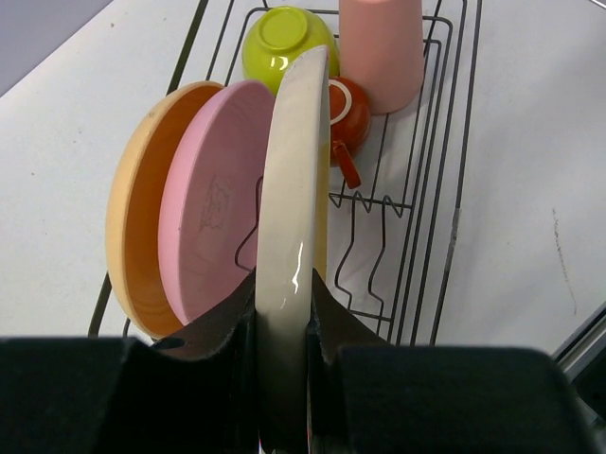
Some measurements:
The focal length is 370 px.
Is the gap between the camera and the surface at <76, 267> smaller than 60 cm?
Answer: yes
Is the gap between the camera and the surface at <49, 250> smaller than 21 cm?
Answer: no
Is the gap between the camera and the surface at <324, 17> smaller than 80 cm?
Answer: yes
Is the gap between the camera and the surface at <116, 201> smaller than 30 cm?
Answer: yes
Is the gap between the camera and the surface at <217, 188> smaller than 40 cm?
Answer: yes
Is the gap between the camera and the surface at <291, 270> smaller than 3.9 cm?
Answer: no
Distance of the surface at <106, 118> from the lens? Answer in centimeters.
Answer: 48
